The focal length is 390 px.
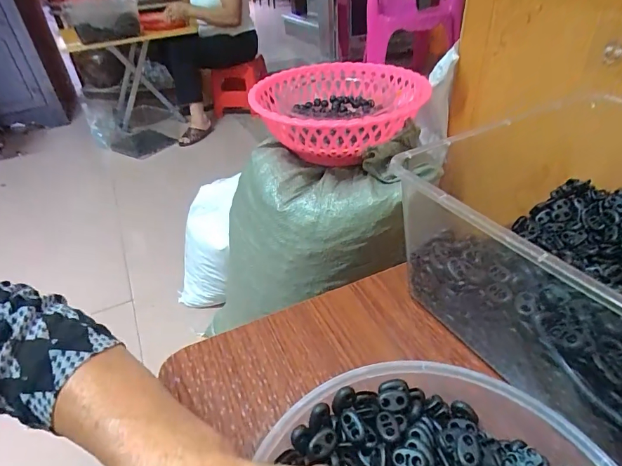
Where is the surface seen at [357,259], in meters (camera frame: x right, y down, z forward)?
(0.077, 0.044, 0.653)

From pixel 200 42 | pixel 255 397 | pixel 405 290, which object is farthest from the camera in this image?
pixel 200 42

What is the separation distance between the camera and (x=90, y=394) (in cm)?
22.5

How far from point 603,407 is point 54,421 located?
12.97 inches

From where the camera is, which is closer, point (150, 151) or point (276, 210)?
point (276, 210)

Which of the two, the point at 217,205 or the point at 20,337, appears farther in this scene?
the point at 217,205

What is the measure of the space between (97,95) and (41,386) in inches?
107.80

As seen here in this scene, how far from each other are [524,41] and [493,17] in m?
0.06

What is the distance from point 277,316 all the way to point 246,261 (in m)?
0.36

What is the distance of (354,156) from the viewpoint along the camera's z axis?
65.1 centimetres

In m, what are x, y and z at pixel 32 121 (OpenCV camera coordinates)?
(-1.577, -0.635, 2.231)

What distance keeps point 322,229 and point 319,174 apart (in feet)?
0.39

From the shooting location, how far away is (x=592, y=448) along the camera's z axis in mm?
238

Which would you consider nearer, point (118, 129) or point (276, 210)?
point (276, 210)

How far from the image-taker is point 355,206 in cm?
60.4

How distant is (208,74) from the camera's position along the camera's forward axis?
2230 millimetres

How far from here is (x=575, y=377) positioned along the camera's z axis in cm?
25.1

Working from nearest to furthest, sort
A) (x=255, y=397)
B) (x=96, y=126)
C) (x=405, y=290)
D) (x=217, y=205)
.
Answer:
(x=255, y=397), (x=405, y=290), (x=217, y=205), (x=96, y=126)

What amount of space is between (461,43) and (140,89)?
7.188 ft

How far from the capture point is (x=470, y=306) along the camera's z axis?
31.5 centimetres

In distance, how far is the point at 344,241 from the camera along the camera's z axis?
616 mm

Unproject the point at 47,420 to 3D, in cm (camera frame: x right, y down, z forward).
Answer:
(-15.6, 11.1, 23.3)

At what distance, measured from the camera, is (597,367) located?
0.24 meters
